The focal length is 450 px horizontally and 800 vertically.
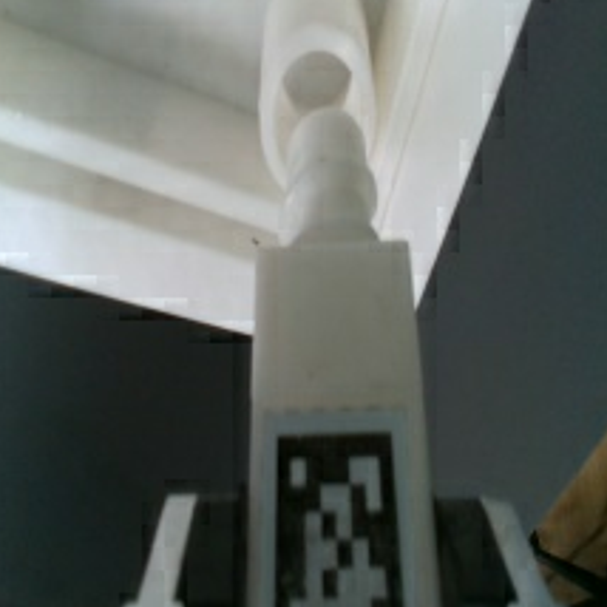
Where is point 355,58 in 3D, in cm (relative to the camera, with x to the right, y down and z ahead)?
(1.4, -3.7, 12.0)

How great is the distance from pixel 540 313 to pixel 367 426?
161 mm

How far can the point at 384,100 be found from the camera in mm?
131

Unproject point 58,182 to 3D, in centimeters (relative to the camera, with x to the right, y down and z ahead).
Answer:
(-7.4, -2.1, 13.6)

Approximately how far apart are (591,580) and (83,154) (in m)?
2.212

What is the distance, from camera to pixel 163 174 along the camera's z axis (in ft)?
0.436

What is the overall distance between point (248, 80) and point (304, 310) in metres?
0.084

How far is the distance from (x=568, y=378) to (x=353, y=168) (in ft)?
0.596

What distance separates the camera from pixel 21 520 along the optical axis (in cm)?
26.2

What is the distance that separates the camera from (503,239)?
0.183m

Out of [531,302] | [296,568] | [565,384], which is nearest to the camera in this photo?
[296,568]

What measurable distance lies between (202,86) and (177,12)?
15mm

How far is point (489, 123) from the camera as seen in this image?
161 mm

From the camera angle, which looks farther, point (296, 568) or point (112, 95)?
point (112, 95)

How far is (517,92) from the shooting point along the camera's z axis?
156mm

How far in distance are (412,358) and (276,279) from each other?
0.083 ft

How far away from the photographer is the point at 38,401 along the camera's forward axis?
218 mm

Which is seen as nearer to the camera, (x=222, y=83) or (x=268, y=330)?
(x=268, y=330)

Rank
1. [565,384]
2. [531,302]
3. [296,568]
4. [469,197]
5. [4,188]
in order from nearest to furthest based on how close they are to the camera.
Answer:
[296,568]
[4,188]
[469,197]
[531,302]
[565,384]

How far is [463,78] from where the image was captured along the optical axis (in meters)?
0.122

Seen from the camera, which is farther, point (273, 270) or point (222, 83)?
point (222, 83)

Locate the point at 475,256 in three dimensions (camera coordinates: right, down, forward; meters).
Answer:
(0.072, -0.011, 0.187)

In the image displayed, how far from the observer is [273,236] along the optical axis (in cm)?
14.8
